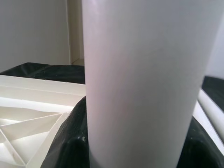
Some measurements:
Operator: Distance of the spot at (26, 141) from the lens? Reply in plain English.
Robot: Somewhere near 22.3 centimetres.
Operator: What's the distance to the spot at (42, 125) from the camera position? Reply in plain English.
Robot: Estimated at 25.0 centimetres.
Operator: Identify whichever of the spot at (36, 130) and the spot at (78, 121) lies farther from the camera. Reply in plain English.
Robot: The spot at (36, 130) is deeper.
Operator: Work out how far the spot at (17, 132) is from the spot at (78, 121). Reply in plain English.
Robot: Straight line: 22.7 centimetres.
